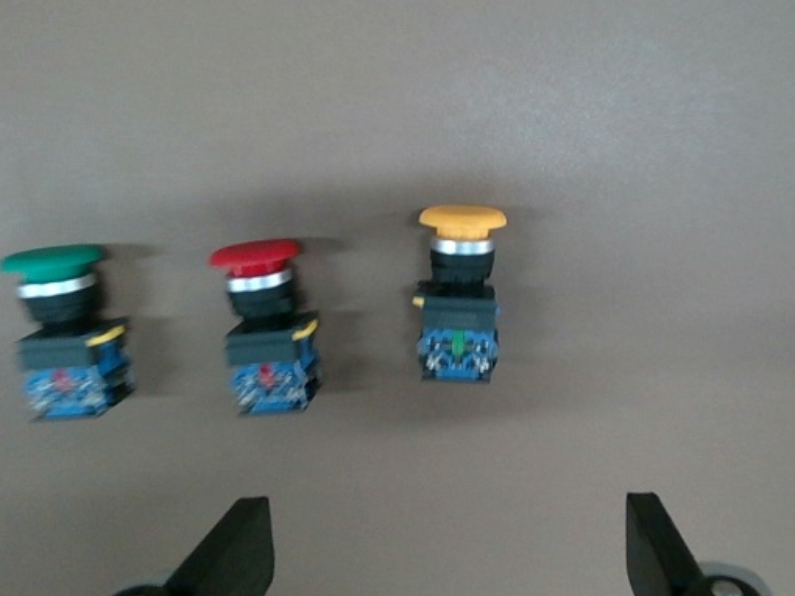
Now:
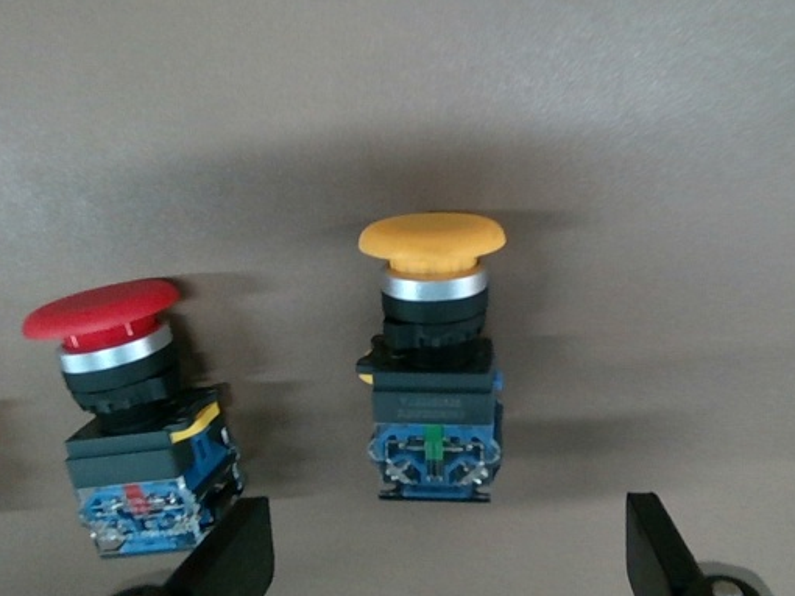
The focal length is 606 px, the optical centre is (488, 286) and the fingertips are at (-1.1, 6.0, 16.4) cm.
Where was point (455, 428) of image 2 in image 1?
[471, 333]
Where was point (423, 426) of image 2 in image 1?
[452, 331]
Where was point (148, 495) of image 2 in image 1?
[275, 371]
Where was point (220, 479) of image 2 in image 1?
[311, 373]
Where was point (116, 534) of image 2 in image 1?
[250, 398]
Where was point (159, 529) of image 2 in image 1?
[279, 396]
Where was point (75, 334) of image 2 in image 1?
[240, 266]
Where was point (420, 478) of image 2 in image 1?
[447, 366]
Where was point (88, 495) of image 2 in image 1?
[236, 371]
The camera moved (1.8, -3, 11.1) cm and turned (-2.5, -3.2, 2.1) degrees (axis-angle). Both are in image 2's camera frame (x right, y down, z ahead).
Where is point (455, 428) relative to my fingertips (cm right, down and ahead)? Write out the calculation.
Same point in image 1: (471, 333)
Lens distortion: small
With the camera's turn undone = (471, 333) rotated by (2.5, 3.2, -2.1) degrees = (506, 306)
Shift in y = 306 - 428 = -122 px
Pixels from centre = 306 - 286 = 20 px
Depth = (focal length * move down - pixels from centre * move ahead) / shift = (606 * (-3) - 20 * 11.1) / (-122) = (-1818 - 222) / (-122) = -2040 / (-122) = 16.7 cm
Right of the camera = (x - centre x) * depth / focal length = (455 - 488) * 16.7 / 606 = -0.9 cm
Down from the camera = (y - centre y) * depth / focal length = (428 - 286) * 16.7 / 606 = 3.9 cm
Offset = (right, down, depth) - fingertips = (-0.9, 3.9, 16.7) - (-1.1, 6.0, 16.4) = (0.2, -2.1, 0.3) cm
Is that point where the fingertips would close? no
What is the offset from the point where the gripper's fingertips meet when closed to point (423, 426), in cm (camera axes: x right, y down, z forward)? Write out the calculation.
Same point in image 1: (452, 331)
Lens distortion: small
With the camera's turn undone = (452, 331) rotated by (2.5, 3.2, -2.1) degrees = (487, 305)
Shift in y = 305 - 426 = -121 px
Pixels from centre = 305 - 286 = 19 px
Depth = (focal length * move down - pixels from centre * move ahead) / shift = (606 * (-3) - 19 * 11.1) / (-121) = (-1818 - 210.9) / (-121) = -2028.9 / (-121) = 16.8 cm
Right of the camera = (x - centre x) * depth / focal length = (423 - 488) * 16.8 / 606 = -1.8 cm
Down from the camera = (y - centre y) * depth / focal length = (426 - 286) * 16.8 / 606 = 3.9 cm
Offset = (right, down, depth) - fingertips = (-1.8, 3.9, 16.8) - (-1.1, 6.0, 16.4) = (-0.7, -2.1, 0.4) cm
Is that point where the fingertips would close? no
